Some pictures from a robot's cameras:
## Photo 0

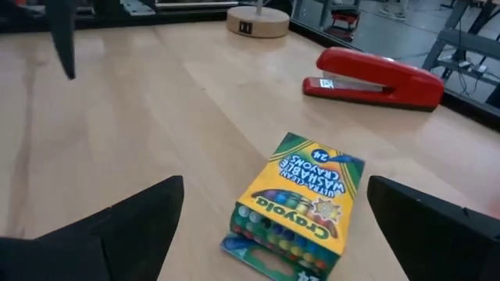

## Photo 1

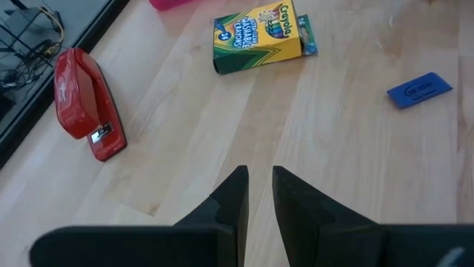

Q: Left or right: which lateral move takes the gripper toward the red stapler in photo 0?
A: right
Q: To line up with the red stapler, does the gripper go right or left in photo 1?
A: left
